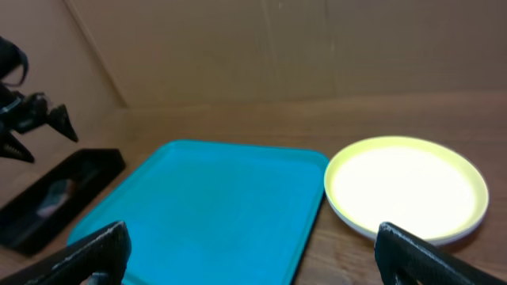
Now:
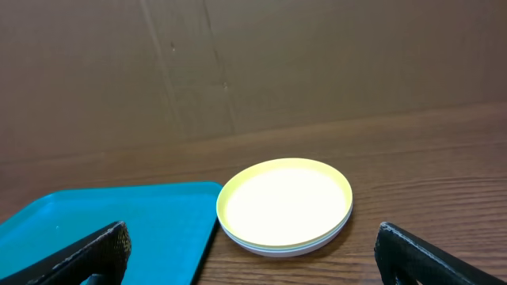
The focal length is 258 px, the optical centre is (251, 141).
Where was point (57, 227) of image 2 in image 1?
[182, 173]
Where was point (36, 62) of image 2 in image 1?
[155, 21]
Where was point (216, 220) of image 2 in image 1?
[323, 193]
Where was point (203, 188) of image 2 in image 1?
[307, 157]
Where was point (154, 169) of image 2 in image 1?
[256, 128]
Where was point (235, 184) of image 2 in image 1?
[343, 158]
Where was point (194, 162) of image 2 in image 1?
[295, 126]
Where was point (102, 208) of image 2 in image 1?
[215, 162]
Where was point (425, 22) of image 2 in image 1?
out of view
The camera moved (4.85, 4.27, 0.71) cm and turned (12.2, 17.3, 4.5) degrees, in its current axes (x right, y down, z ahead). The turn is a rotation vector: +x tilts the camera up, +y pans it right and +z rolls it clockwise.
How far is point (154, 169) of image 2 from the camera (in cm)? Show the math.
Same point in image 1: (256, 128)
Lens distortion: small
Corrected for the turn = (256, 128) rotated by (-12.2, -17.3, -4.5) degrees = (177, 187)
Disparity in x = 177 − 154 = 23 px
Pixels from centre = 177 − 251 = -74 px
Depth = (focal length × move right − pixels from centre × move ahead) / disparity = (258 × 4.85 − (-74) × 0.71) / 23 = (1251.3 − (-52.54)) / 23 = 1303.84 / 23 = 56.7 cm
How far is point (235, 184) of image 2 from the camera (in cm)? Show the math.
Same point in image 1: (343, 158)
Lens distortion: small
Corrected for the turn = (343, 158) rotated by (-12.2, -17.3, -4.5) degrees = (266, 208)
Disparity in x = 266 − 235 = 31 px
Pixels from centre = 266 − 251 = 15 px
Depth = (focal length × move right − pixels from centre × move ahead) / disparity = (258 × 4.85 − 15 × 0.71) / 31 = (1251.3 − 10.65) / 31 = 1240.65 / 31 = 40.0 cm
